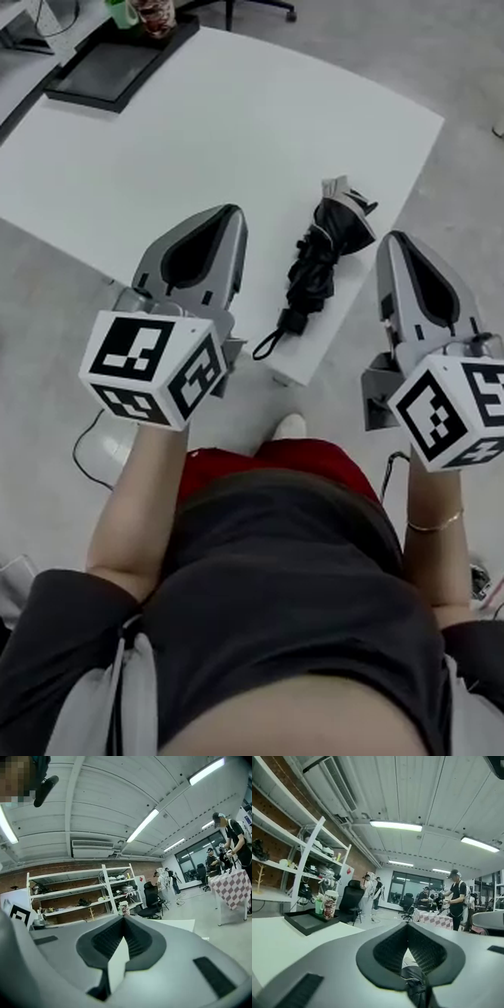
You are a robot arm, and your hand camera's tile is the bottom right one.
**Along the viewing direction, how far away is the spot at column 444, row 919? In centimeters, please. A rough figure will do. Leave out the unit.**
122

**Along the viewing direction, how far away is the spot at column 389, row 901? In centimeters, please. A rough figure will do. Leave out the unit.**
520

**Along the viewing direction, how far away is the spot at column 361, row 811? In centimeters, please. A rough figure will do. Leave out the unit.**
215

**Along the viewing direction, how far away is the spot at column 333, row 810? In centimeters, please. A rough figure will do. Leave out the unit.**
189

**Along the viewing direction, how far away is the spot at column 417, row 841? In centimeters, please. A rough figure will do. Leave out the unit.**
271

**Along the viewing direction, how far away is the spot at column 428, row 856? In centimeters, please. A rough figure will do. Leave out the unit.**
343

